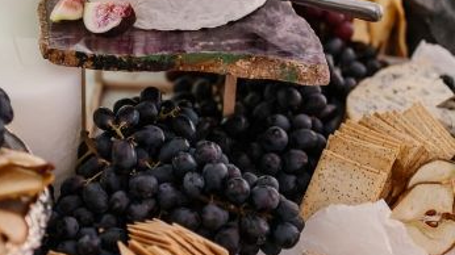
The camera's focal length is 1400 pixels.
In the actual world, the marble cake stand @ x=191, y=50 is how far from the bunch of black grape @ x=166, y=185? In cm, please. 11.3 centimeters
